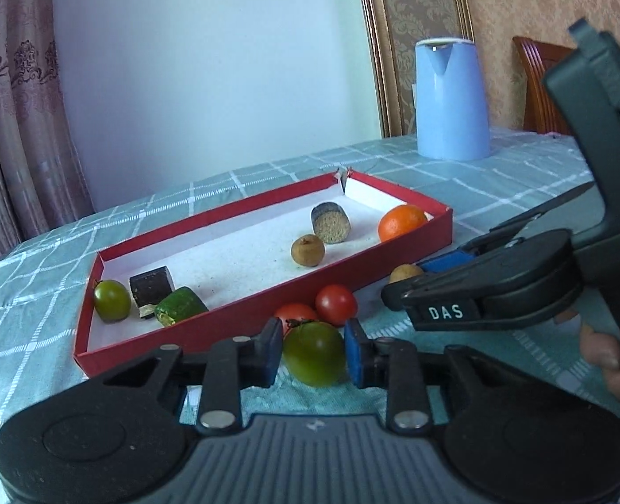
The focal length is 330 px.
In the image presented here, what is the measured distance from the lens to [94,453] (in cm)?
4.4

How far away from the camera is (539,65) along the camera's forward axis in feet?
2.963

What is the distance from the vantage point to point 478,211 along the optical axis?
0.335 meters

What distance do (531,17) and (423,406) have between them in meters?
1.612

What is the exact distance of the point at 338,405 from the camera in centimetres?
15.0

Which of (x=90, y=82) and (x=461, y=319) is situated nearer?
(x=461, y=319)

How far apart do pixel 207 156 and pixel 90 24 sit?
79.5 cm

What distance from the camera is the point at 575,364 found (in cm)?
12.7

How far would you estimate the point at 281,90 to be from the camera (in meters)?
1.085

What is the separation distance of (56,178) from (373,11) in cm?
132.8

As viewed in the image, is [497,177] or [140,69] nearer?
[497,177]

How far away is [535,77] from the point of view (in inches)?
36.06

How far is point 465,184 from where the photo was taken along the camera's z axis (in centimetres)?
41.5

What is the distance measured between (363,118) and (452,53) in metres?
0.700

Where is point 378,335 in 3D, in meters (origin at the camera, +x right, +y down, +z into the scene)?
(0.042, 0.052, 0.198)

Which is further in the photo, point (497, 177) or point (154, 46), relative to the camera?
point (154, 46)

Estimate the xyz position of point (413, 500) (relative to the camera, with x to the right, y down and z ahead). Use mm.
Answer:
(17, 40, 40)

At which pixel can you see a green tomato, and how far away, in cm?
(314,352), 14.8 cm
